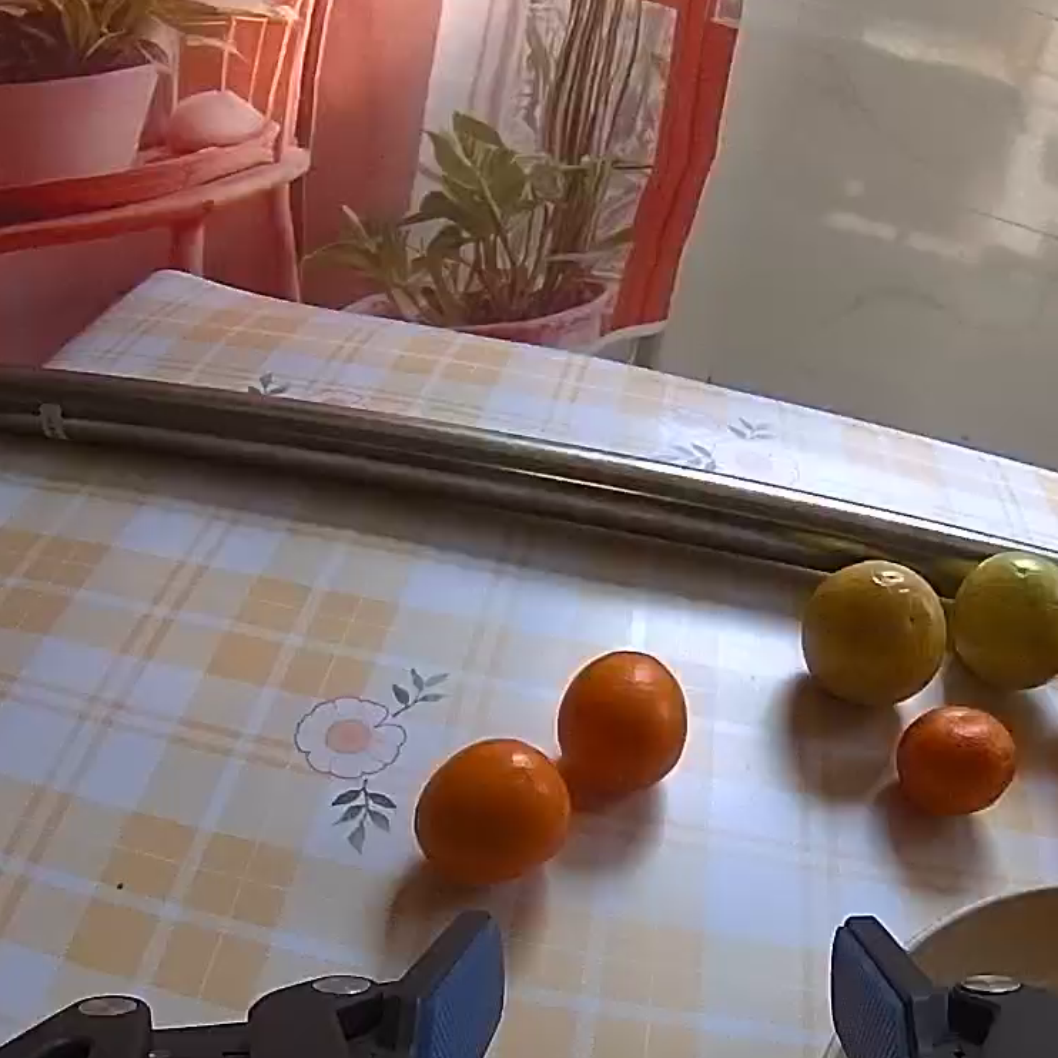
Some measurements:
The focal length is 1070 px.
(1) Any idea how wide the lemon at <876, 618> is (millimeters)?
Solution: A grasp on the lemon at <876, 618> requires a jaw opening of about 44 millimeters.
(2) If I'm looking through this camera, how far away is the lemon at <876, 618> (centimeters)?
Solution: In this image, the depth of the lemon at <876, 618> is roughly 32 centimeters.
